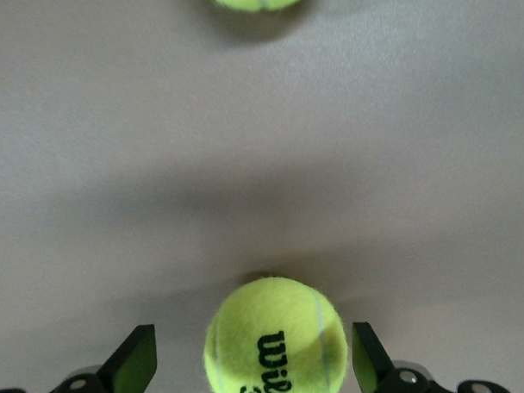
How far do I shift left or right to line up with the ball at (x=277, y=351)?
0.011m right.
